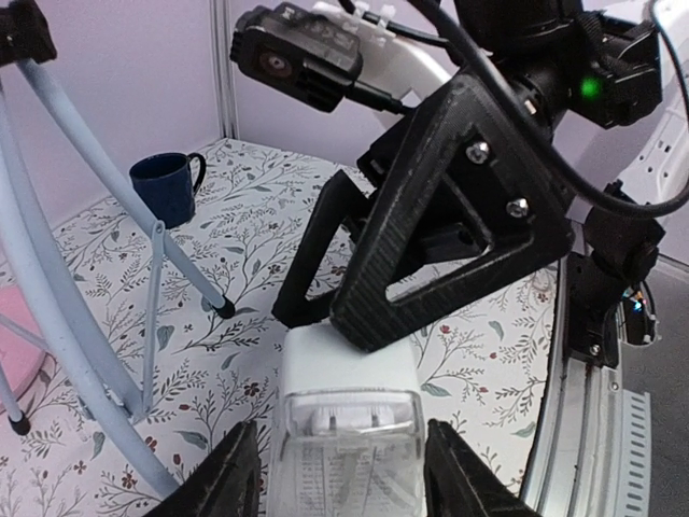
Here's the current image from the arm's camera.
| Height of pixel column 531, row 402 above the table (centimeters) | 0 |
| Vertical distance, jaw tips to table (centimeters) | 18 |
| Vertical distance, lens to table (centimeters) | 28 |
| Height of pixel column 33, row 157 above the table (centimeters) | 12 |
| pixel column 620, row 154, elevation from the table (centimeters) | 14 |
